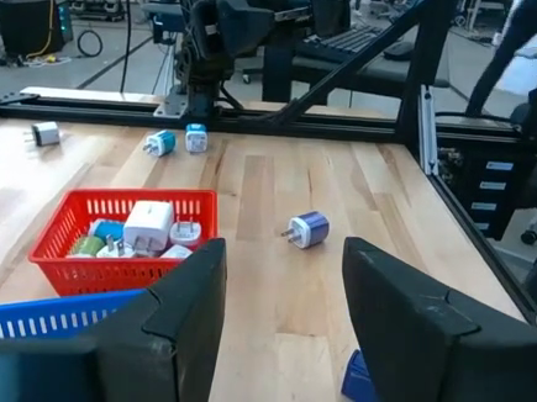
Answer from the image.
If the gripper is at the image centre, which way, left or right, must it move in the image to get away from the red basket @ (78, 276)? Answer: right
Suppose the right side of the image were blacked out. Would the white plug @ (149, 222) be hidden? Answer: no
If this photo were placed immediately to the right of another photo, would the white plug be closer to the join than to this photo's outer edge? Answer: yes
